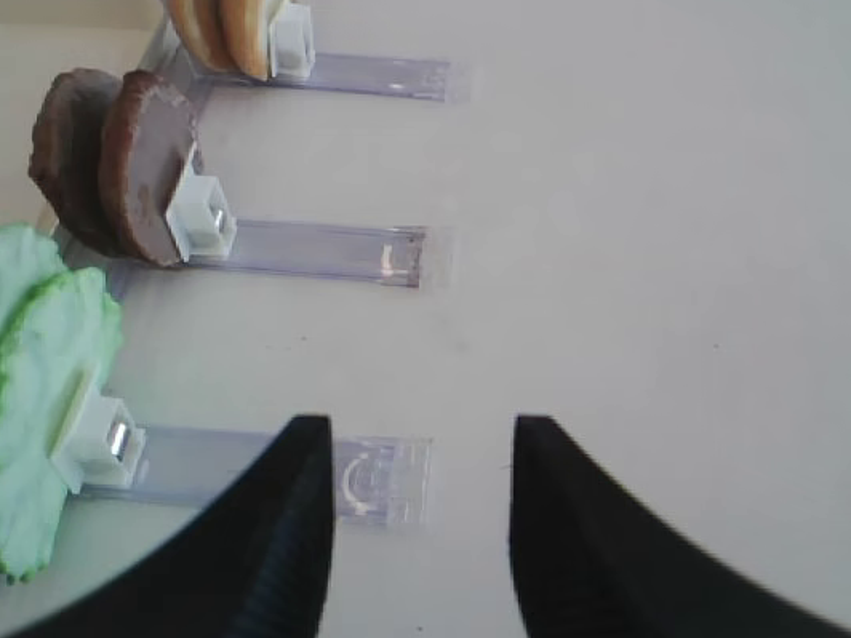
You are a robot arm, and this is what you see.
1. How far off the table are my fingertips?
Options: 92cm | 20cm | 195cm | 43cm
20cm
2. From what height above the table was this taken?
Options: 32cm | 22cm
32cm
